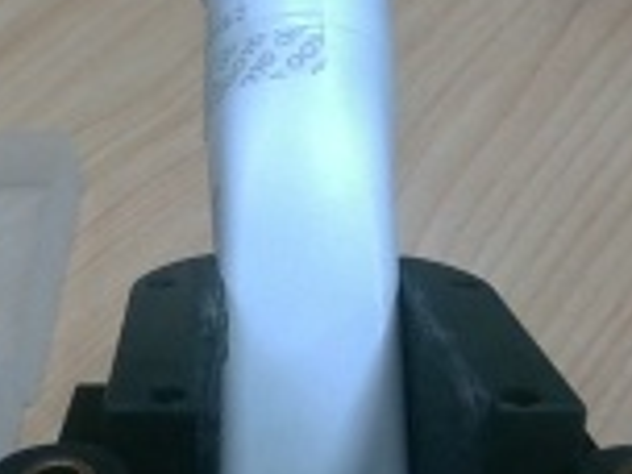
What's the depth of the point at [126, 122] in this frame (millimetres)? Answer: roughly 268 millimetres
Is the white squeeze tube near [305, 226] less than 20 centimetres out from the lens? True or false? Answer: true
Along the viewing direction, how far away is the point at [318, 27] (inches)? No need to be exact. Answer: roughly 4 inches
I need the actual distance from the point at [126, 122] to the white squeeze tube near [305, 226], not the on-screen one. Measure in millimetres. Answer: roughly 182 millimetres
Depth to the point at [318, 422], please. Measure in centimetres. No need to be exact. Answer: roughly 9 centimetres
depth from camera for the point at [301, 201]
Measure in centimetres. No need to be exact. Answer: roughly 10 centimetres
